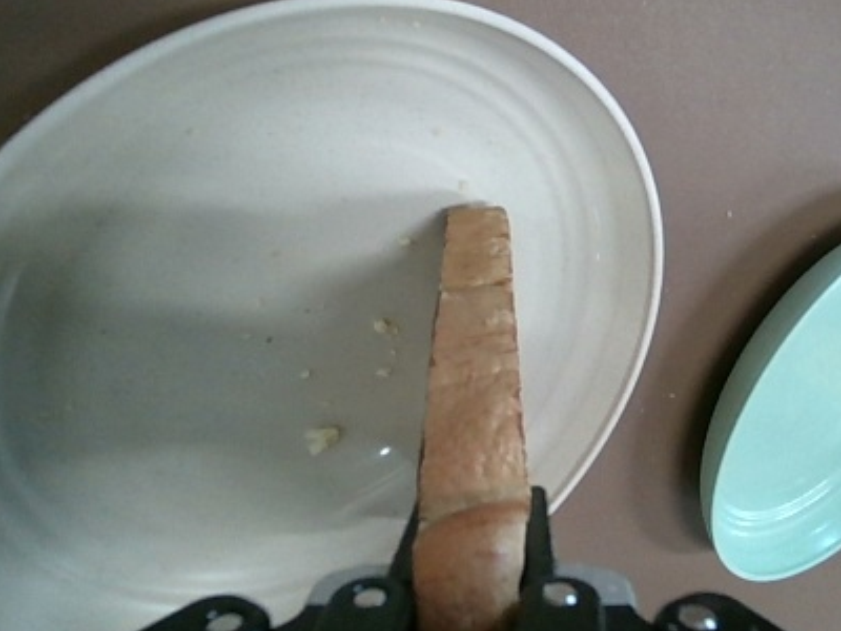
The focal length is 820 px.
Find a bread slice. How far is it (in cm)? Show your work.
Position in the image: (474, 383)
Edges: (420, 461), (525, 468)
Apparent span = √((525 - 420)² + (468 - 461)²) = 105 px
Physical span ≈ 1.8 cm
Distance from the camera = focal length · physical span / apparent span = 820 · 1.8 / 105 = 14.1 cm
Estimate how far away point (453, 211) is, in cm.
22.4
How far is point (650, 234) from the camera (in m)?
0.252
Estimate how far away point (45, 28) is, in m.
0.163
